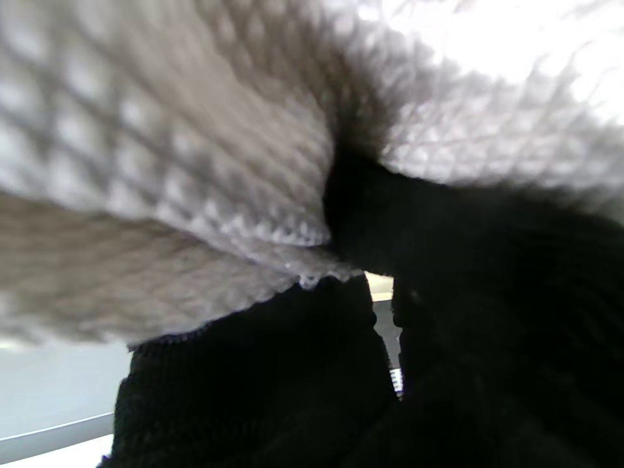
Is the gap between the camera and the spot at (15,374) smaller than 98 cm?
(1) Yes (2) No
1
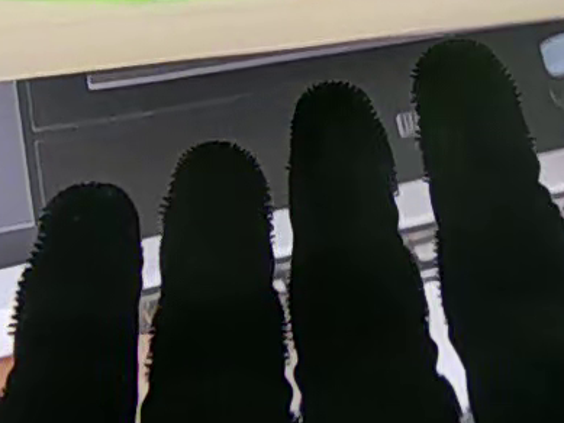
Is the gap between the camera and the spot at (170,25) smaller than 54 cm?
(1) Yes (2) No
1
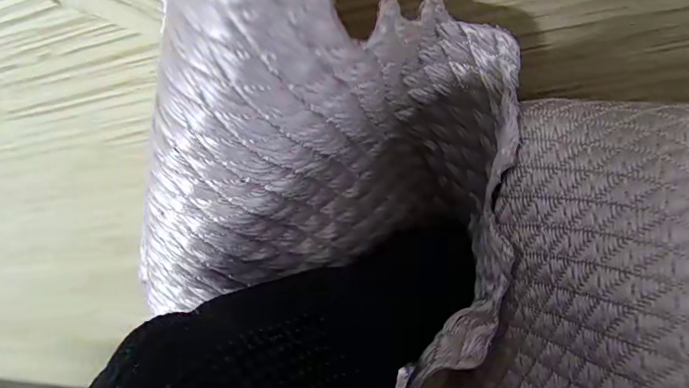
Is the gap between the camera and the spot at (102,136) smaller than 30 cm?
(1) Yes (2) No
1
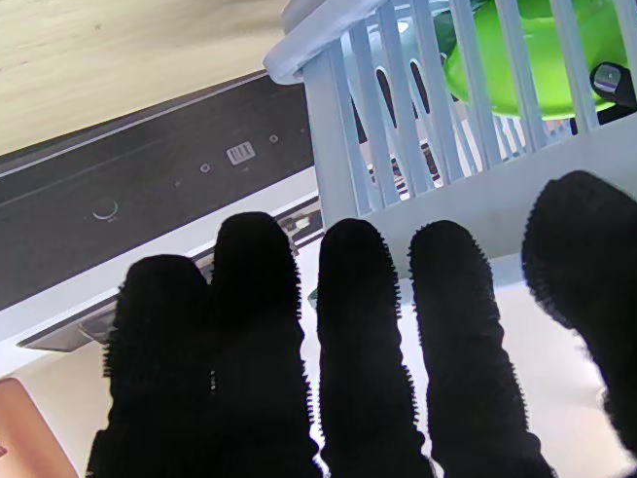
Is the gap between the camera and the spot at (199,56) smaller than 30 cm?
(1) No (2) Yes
1
